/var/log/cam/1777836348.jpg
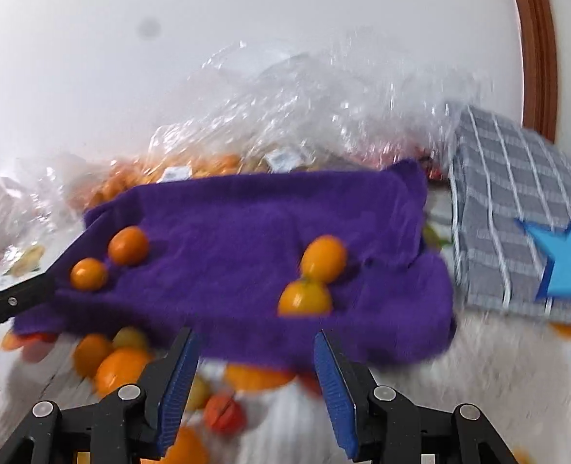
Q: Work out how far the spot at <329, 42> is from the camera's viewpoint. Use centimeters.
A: 41 cm
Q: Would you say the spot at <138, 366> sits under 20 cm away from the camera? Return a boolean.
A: true
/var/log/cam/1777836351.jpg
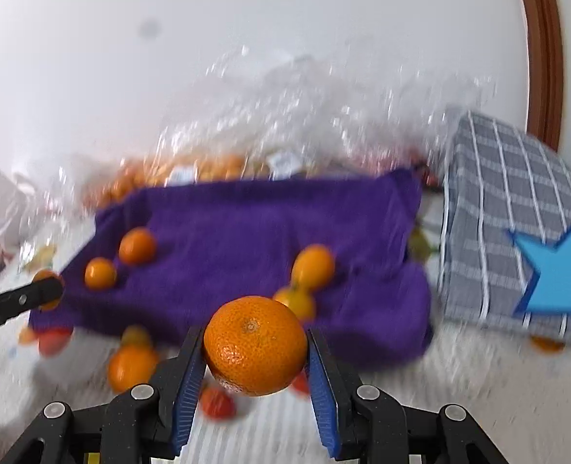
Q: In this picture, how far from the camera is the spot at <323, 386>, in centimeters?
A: 8 cm
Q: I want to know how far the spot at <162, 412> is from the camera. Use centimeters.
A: 6 cm
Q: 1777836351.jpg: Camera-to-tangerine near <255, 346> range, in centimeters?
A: 10 cm
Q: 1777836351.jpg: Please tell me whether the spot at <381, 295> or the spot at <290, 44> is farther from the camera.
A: the spot at <290, 44>
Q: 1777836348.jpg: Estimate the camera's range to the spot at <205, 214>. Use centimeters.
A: 34 cm
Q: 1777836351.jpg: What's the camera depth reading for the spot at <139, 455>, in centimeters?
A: 5 cm
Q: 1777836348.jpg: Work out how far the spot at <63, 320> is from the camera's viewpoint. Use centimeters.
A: 19 cm
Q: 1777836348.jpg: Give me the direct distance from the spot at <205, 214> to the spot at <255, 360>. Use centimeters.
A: 21 cm
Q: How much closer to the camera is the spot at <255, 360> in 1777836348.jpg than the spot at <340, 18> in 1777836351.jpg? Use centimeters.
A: 22 cm
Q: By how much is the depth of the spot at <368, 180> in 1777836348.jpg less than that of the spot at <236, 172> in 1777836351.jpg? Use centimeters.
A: 11 cm
